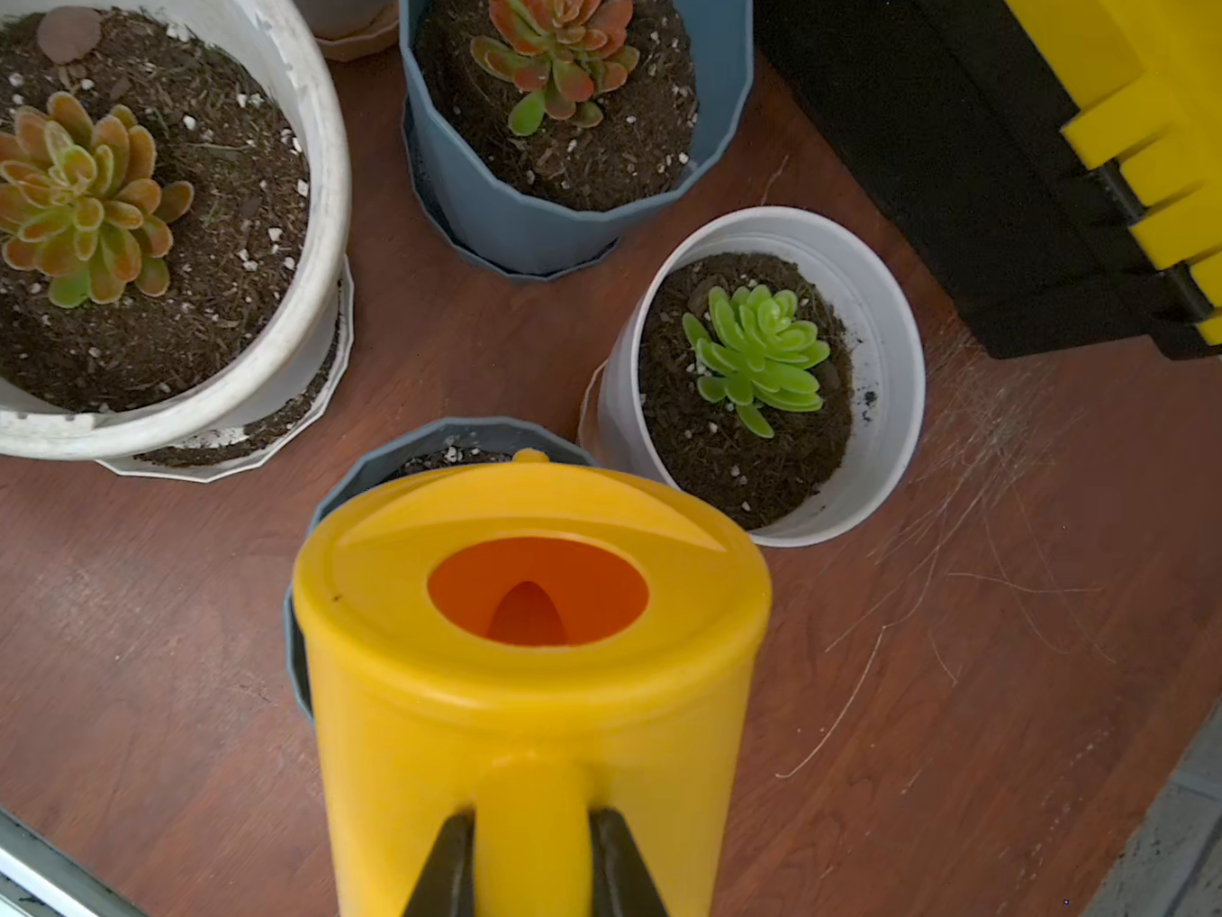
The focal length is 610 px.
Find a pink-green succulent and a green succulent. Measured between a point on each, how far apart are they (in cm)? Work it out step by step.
Pink-green succulent: pixel (81, 206), depth ≈ 20.5 cm
Green succulent: pixel (765, 352), depth ≈ 25.6 cm
Offset in the image plane ≈ 25.3 cm
Depth offset = 25.6 - 20.5 = 5.1 cm
Straight-line distance = sqrt(offset in the image plane^2 + depth offset^2) = sqrt(25.3^2 + 5.1^2) = 25.8 cm
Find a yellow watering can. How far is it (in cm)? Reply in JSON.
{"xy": [597, 709], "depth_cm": 7.5}
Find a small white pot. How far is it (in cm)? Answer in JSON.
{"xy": [795, 236], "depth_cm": 26.2}
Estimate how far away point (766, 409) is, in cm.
27.8
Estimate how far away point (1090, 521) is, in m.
0.426
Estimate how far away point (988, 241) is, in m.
0.336
